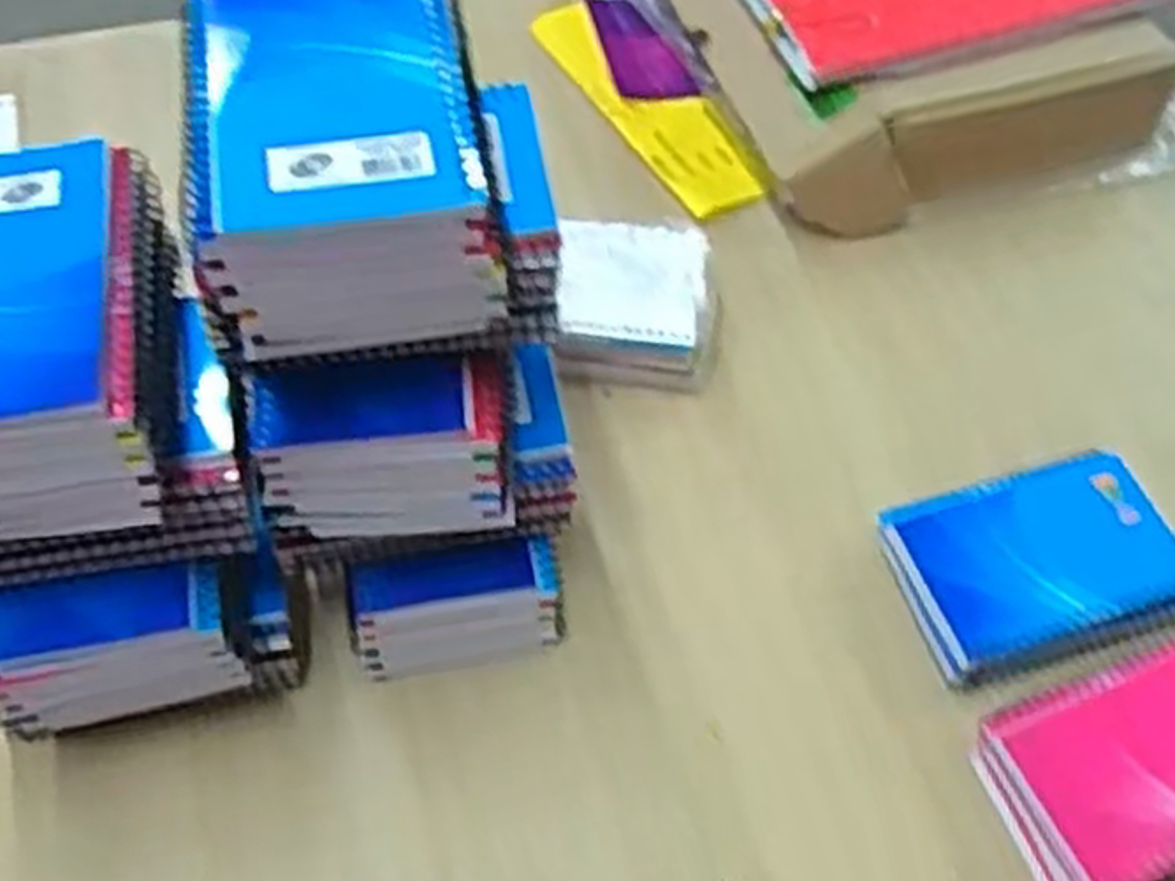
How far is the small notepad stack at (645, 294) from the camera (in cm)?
70.8
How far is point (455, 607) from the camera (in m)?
0.573
